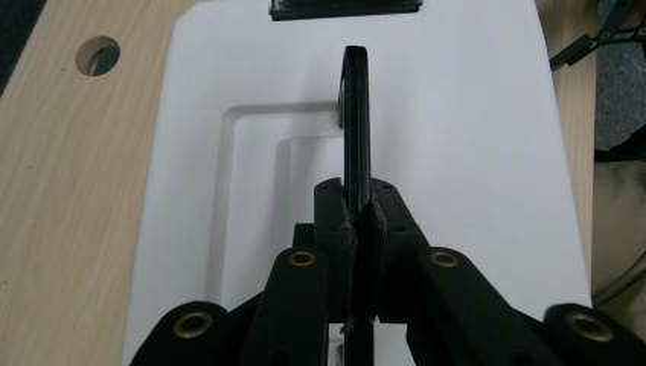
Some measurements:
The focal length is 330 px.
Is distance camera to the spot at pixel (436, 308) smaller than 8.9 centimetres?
yep
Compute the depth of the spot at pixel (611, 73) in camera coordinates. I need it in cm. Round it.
96 centimetres
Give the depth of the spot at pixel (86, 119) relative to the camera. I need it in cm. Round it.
34 centimetres
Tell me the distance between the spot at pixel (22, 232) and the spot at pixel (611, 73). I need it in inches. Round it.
54 inches
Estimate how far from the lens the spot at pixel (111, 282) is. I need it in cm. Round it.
30 centimetres
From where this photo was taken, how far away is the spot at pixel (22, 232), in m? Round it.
0.32 metres
